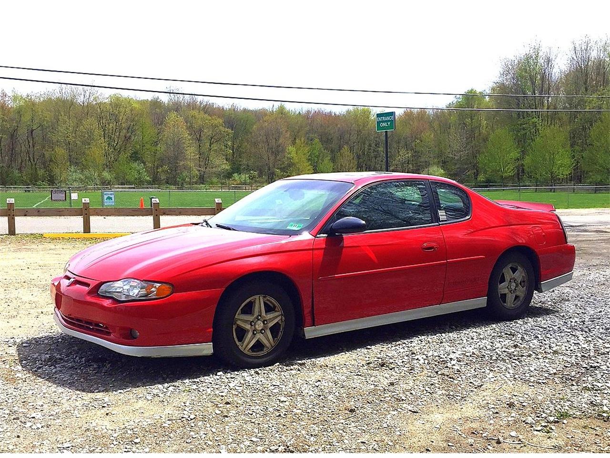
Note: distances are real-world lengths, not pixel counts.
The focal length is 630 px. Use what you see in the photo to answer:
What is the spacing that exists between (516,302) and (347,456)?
3.96m

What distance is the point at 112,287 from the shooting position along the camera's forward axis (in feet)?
16.0

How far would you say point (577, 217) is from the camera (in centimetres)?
2784

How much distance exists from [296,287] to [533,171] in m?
66.2

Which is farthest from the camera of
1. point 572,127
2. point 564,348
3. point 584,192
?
point 572,127

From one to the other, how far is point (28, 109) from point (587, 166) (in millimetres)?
64884

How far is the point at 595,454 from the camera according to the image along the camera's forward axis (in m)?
3.52

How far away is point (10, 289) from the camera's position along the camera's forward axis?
8.87 metres

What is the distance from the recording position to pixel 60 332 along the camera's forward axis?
20.7 ft

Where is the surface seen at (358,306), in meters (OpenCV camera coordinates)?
(0.48, 0.69, 5.66)

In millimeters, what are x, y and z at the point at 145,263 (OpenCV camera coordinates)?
(-1260, 269, 4984)

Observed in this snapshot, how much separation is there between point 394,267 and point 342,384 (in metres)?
1.48

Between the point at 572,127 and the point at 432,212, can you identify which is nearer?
the point at 432,212

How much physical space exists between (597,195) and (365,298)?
5341cm

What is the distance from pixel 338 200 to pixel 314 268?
30.7 inches

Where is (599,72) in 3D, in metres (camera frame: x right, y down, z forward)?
(33.49, -17.79, 71.88)

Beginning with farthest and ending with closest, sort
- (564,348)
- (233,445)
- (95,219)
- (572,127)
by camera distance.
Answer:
(572,127) > (95,219) > (564,348) > (233,445)

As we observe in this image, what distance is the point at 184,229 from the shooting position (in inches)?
242

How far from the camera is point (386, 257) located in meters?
5.80

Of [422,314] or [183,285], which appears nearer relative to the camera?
[183,285]

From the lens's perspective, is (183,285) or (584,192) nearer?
(183,285)

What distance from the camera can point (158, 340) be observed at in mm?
4773

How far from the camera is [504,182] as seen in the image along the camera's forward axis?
69750 mm
